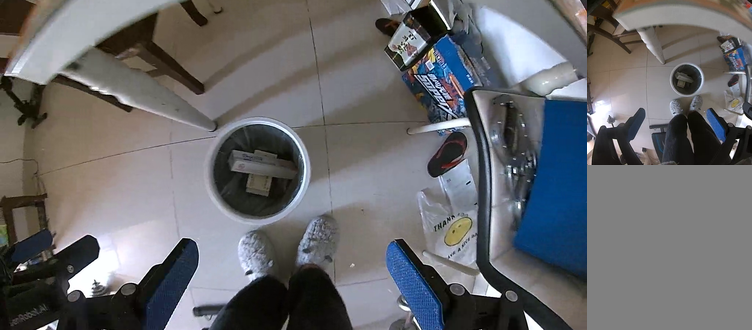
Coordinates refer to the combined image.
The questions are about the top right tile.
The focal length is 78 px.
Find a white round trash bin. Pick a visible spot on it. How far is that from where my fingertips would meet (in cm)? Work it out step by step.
Where the fingertips would meet: at (676, 106), depth ≈ 13.1 cm
White round trash bin: at (701, 81), depth ≈ 54.9 cm
Ahead = object depth - fingertip depth = 54.9 - 13.1 = 41.8 cm
Right of the fingertips ≈ 18.4 cm
Down from the fingertips ≈ -7.3 cm
Total distance = sqrt(ahead^2 + right^2 + down^2) = sqrt(41.8^2 + 18.4^2 + (-7.3)^2) = 46.3 cm
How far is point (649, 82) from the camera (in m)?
0.822
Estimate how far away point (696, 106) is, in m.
0.780
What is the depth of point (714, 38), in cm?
80.7
